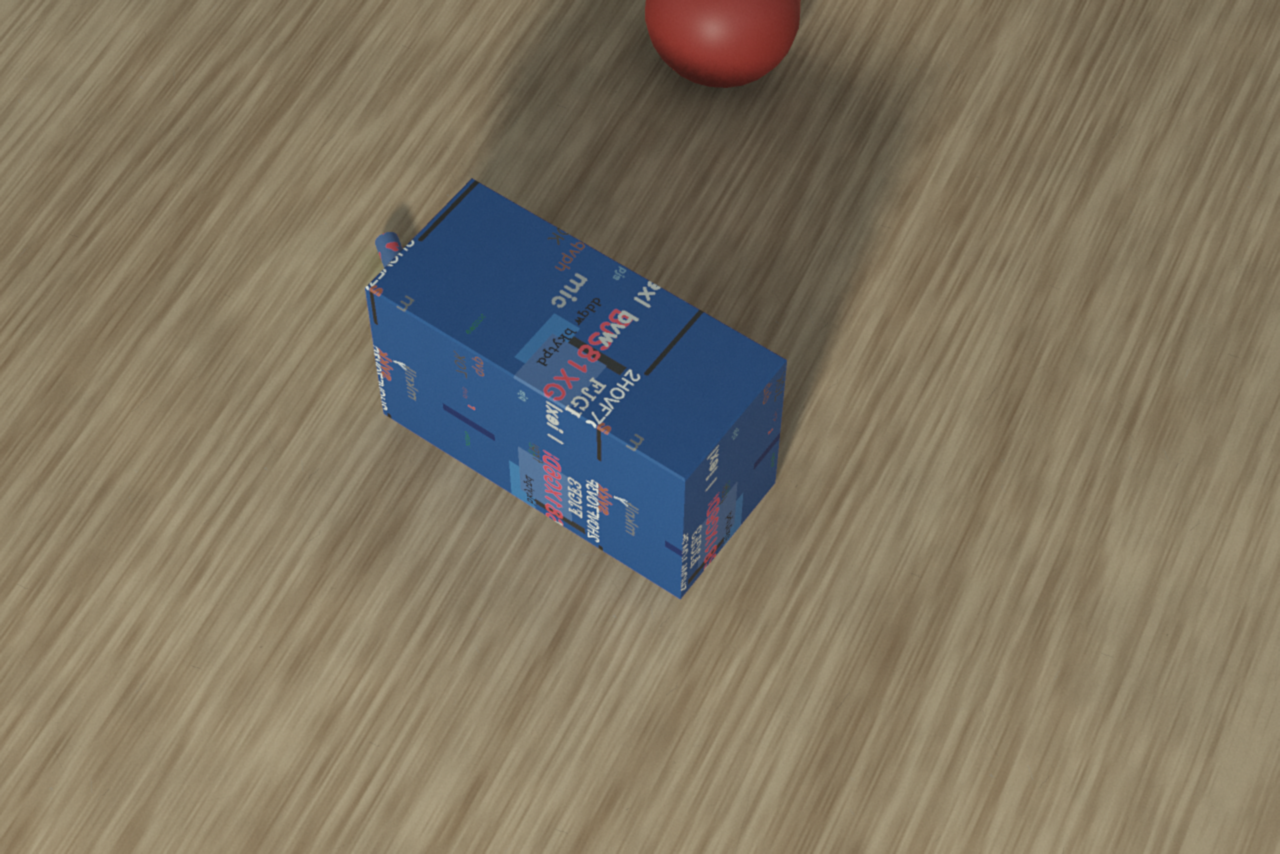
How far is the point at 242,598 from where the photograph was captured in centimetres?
95.9

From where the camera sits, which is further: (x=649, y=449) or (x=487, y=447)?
(x=487, y=447)

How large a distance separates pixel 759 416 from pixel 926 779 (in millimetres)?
151

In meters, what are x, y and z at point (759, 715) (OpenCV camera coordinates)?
(0.046, 0.110, 0.932)

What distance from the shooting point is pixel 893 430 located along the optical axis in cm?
100.5

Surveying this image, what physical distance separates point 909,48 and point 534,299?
0.921 feet

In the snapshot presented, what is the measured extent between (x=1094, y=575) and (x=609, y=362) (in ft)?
0.707

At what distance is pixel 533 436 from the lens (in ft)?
3.071

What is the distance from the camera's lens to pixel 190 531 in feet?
3.203

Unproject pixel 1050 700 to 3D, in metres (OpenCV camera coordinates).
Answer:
(0.158, 0.105, 0.936)

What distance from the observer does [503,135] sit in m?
1.091

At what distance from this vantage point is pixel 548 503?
3.185 feet

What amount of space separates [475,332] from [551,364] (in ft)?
0.107

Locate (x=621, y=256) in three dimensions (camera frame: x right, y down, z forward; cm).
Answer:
(-0.8, -7.4, 105.4)

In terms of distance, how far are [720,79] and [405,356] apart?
218mm

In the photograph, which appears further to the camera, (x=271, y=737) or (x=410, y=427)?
(x=410, y=427)

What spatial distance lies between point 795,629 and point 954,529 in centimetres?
8.0

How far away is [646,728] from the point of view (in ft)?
3.048

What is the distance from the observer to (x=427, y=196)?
1.071 m

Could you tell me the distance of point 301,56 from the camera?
111.6 cm
